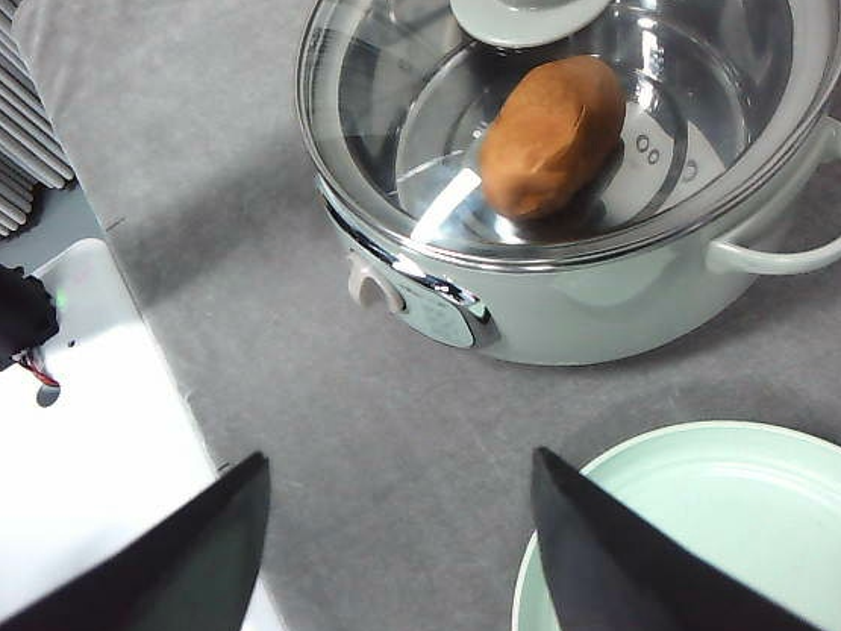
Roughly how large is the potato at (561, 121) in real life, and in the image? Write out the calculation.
Physical size ≈ 9.0 cm
Edges: (499, 213), (602, 63)
Size in pixels = √((602 - 499)² + (213 - 63)²) = 182 px
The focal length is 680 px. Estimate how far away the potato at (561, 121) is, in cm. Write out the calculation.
Depth = focal length · physical size / size in pixels = 680 · 9.0 / 182 = 33.6 cm
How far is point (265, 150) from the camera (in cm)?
51.3
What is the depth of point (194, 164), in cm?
52.7
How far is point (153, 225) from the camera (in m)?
0.515
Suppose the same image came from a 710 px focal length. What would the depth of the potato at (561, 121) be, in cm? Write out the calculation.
Depth = focal length · physical size / size in pixels = 710 · 9.0 / 182 = 35.1 cm
